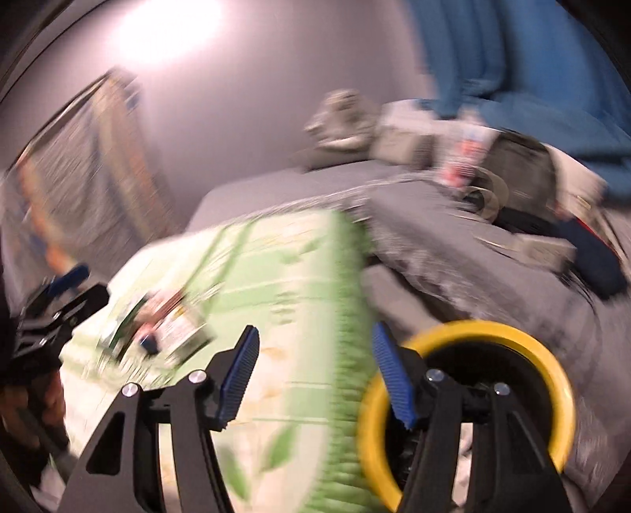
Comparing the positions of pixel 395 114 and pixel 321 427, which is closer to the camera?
pixel 321 427

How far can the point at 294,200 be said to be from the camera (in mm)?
1140

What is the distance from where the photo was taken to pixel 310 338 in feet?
0.941

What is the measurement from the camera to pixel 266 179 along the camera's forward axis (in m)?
1.668

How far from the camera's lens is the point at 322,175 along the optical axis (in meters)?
1.507

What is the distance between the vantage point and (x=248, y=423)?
0.198 meters

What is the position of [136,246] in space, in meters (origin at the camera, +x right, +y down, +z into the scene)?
(-1.203, -0.144, 1.299)

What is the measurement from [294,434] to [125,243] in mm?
1681

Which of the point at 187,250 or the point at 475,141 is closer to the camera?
the point at 187,250

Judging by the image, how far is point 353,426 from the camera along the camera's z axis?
205mm

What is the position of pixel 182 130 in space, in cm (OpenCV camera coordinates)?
(-104.1, -107.8, 146.2)

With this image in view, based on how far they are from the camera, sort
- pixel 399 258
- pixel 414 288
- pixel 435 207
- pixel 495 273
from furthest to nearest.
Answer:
pixel 414 288, pixel 399 258, pixel 435 207, pixel 495 273

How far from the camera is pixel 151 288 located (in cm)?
46.9

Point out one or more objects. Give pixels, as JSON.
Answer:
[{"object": "bin", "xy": [551, 371]}]

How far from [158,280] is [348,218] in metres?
0.525

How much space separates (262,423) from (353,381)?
11.0 centimetres

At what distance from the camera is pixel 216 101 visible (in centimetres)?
143.0

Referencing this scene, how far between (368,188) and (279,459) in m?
1.156
